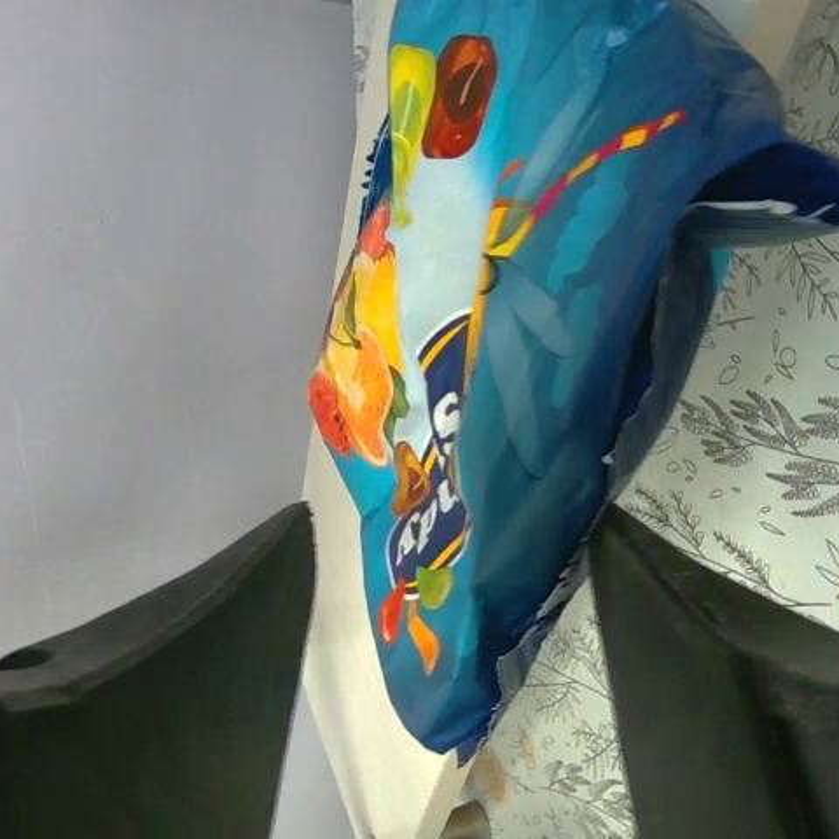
Operator: Please say if the glossy blue plastic candy bag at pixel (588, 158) is on the left or right of the tool.
Robot: right
Operator: By how much should the gripper move forward to bring its tips level with the glossy blue plastic candy bag?
Robot: 3.4 cm
